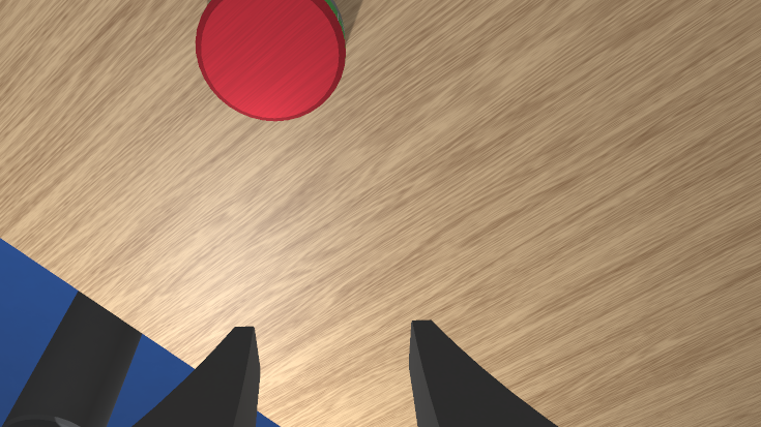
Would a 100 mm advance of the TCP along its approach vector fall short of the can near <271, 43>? yes
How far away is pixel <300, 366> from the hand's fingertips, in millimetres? 400 mm
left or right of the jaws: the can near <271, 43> left
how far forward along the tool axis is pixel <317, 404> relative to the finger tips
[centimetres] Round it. 25 cm
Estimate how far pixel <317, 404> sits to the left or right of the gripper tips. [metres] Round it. left 0.01 m
